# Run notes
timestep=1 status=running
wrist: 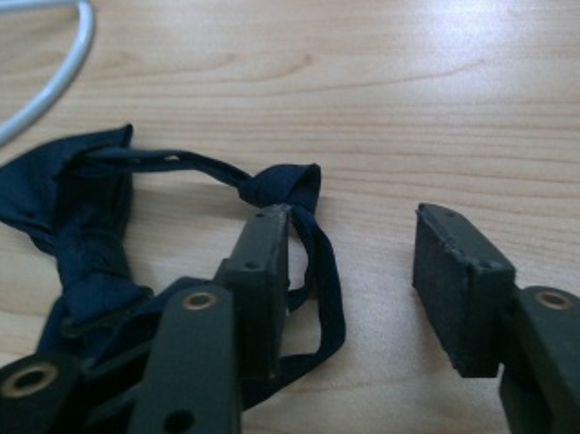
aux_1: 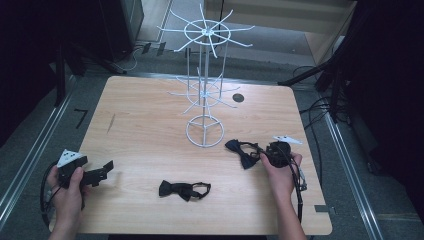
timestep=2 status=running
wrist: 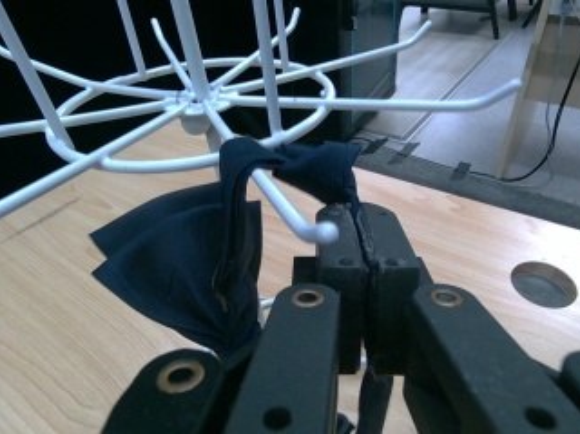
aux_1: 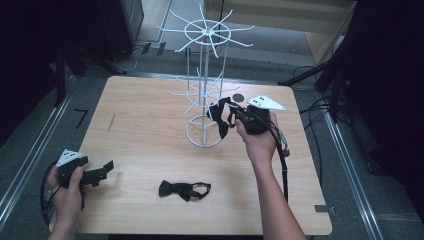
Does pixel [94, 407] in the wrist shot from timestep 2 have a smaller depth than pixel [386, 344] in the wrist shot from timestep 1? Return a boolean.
false
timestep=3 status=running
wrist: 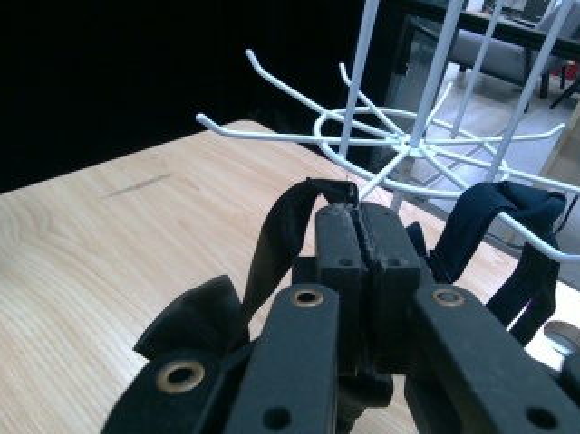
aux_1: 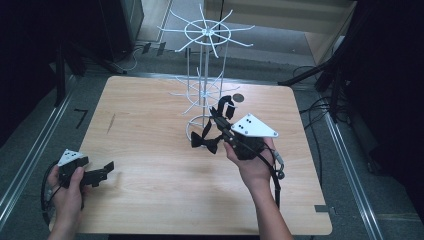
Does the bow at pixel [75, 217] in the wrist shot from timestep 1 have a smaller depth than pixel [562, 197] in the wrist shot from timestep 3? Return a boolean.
true
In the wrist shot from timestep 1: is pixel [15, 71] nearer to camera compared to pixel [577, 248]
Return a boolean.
false
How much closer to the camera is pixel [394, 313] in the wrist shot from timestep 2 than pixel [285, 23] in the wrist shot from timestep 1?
9.1 centimetres
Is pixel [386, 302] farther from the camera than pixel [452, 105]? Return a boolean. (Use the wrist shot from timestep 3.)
false
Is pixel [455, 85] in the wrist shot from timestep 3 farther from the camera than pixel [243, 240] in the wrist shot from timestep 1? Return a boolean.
true
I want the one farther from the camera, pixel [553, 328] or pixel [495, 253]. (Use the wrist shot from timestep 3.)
pixel [495, 253]
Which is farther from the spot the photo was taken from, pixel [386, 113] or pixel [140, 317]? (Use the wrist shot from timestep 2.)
pixel [386, 113]
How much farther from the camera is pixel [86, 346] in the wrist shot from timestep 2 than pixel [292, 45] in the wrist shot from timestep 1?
15.3 centimetres
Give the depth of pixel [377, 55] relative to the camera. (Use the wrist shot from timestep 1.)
15.1 centimetres
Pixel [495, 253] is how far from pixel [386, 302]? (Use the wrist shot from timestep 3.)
43.8 centimetres
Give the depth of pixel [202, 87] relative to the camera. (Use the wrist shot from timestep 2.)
14.5 centimetres
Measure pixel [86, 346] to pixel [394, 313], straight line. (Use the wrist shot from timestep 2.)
30.6 centimetres
